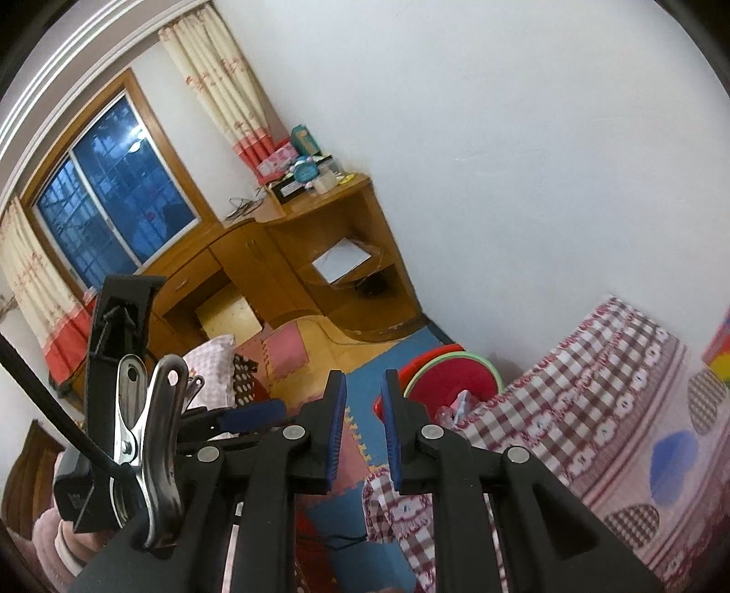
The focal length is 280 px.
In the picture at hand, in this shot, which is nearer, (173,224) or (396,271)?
(396,271)

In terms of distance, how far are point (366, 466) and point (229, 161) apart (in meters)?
1.952

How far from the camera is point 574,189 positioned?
0.852 ft

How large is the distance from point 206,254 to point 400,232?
1.210m

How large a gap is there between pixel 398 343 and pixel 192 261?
130.9cm

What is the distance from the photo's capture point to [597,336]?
0.251m

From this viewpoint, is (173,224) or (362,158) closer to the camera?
(362,158)

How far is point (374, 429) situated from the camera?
3.620 feet

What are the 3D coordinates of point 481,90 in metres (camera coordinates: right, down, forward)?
(0.160, -0.302, 0.283)

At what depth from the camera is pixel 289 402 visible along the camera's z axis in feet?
4.581

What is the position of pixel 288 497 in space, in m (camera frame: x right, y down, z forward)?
(-0.019, 0.048, 0.056)

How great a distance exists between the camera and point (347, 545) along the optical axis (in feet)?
2.469

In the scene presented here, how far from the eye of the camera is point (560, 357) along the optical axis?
0.263 metres

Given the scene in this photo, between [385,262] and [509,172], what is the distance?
0.794 metres

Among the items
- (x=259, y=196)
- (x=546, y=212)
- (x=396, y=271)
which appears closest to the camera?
(x=546, y=212)

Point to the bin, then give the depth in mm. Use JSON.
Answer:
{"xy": [456, 370], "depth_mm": 672}

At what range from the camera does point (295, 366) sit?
1.583m

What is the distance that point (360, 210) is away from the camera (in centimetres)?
109.4
